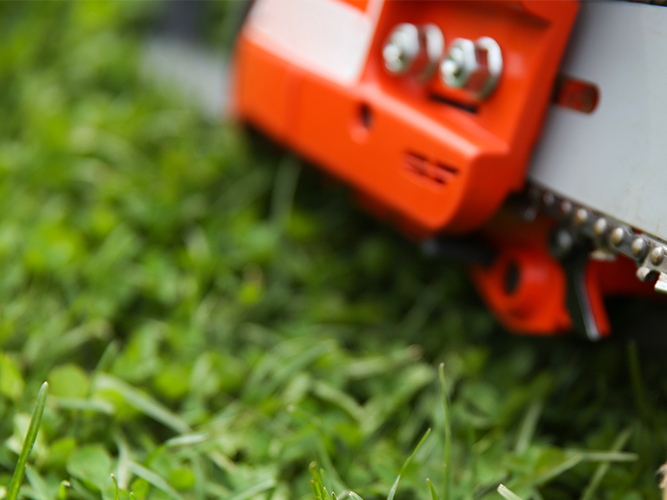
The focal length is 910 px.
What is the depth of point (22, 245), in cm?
40.8
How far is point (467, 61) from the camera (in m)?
0.32
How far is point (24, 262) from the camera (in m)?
0.39
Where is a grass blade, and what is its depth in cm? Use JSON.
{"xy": [445, 468], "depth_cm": 29.6}
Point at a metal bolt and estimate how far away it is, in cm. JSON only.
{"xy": [472, 66], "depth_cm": 31.6}
